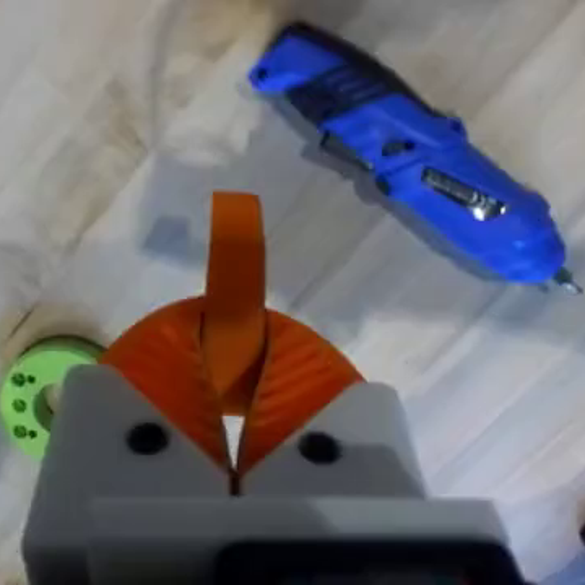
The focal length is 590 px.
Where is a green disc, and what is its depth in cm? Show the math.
Position in the image: (30, 389)
Edge pixels: (12, 437), (68, 337)
Apparent size = √((68 - 12)² + (437 - 337)²) = 115 px
Physical size ≈ 8.3 cm
Distance from the camera = focal length · physical size / apparent size = 590 · 8.3 / 115 = 42.6 cm
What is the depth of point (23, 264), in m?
0.400
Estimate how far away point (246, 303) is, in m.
0.162
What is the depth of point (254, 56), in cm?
35.3
